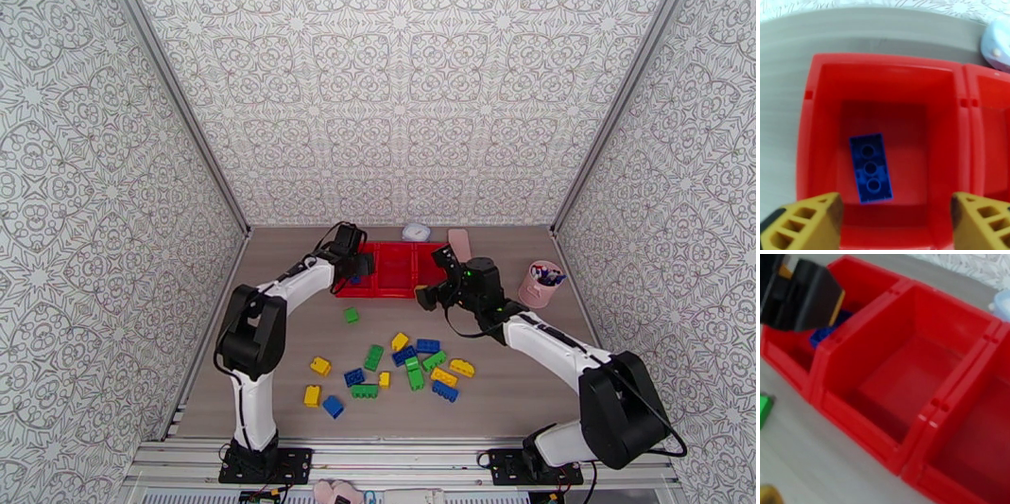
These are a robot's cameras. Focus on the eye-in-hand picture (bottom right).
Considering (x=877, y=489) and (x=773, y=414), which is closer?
(x=877, y=489)

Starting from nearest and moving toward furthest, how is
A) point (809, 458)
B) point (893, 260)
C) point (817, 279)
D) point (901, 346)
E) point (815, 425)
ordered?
point (817, 279) → point (809, 458) → point (815, 425) → point (901, 346) → point (893, 260)

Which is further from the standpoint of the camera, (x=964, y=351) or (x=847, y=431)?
(x=964, y=351)

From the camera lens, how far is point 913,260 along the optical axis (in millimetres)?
477

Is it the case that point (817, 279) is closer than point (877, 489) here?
Yes

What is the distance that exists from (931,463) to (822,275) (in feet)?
0.658

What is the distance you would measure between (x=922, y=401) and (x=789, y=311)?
0.170 metres

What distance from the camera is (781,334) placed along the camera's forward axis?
0.348m

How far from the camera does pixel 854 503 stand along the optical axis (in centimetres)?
25.4

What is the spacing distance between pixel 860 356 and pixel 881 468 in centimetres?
12.0

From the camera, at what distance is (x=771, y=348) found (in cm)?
32.7

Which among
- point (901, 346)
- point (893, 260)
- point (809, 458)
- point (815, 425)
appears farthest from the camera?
point (893, 260)

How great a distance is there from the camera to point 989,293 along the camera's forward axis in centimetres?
40.5

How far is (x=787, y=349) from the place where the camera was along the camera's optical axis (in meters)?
0.367

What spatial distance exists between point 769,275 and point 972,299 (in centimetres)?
30.5

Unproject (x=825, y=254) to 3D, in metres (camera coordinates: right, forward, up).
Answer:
(-0.127, 0.531, 0.255)

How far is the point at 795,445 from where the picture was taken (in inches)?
11.65

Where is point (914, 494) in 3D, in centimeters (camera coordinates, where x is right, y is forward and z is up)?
(2.7, 25.4, -11.2)

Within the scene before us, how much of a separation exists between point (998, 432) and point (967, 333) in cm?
11.5

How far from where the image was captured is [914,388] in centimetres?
32.0

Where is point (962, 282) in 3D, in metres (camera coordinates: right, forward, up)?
(0.124, 0.426, 0.157)

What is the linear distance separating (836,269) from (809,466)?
0.256m

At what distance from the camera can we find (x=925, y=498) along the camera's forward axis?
25.0cm
